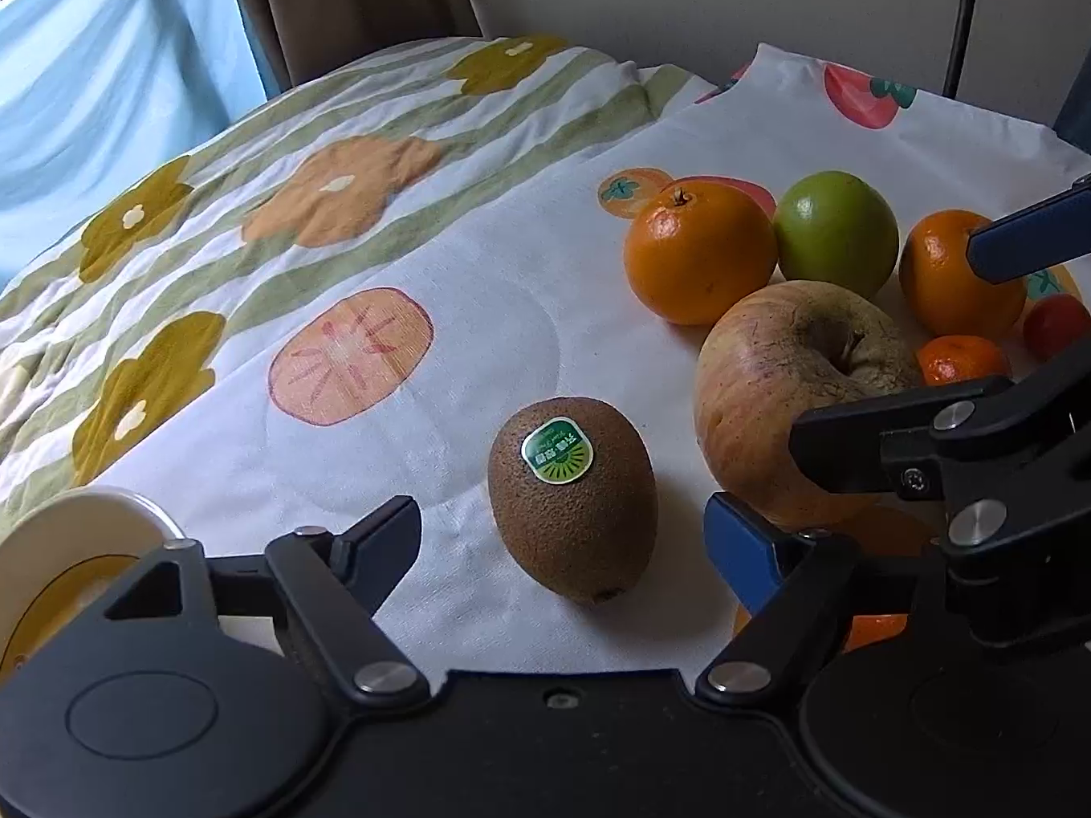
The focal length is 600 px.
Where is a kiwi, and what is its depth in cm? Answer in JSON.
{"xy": [575, 500], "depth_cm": 15.8}
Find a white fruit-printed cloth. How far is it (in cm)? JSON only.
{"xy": [453, 264], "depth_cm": 29.7}
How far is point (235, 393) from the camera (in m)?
0.26
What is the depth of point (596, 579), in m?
0.16
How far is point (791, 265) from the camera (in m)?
0.22
